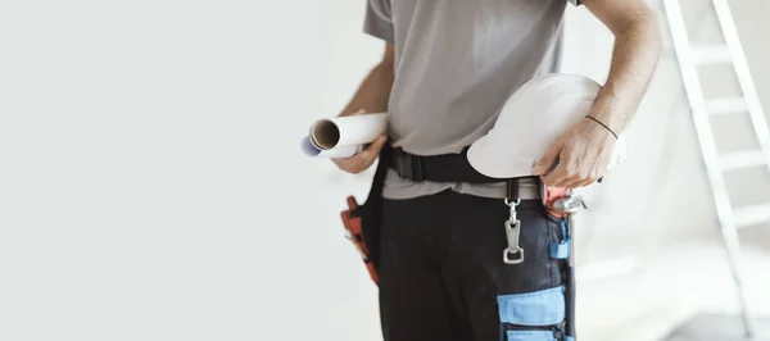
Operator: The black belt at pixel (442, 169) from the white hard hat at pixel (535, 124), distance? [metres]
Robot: 0.282m
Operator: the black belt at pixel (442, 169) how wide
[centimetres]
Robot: 5.3cm
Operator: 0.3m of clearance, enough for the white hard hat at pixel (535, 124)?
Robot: yes
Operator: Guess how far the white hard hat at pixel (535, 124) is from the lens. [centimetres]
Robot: 196.8cm
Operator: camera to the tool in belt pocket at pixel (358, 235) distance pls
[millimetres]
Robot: 2416mm
